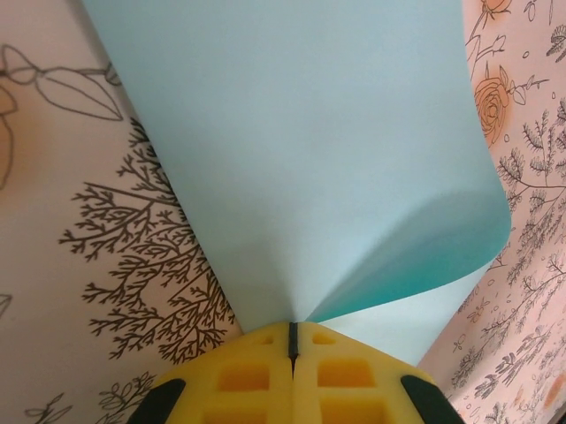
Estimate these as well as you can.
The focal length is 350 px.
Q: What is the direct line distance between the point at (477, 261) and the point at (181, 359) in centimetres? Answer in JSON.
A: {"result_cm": 12.5}
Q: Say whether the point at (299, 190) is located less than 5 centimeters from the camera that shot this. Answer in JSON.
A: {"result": false}
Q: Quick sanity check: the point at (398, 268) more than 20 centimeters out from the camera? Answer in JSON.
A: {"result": false}
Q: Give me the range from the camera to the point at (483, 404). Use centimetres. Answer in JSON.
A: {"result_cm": 21.1}
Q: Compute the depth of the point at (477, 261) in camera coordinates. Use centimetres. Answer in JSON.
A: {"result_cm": 14.5}
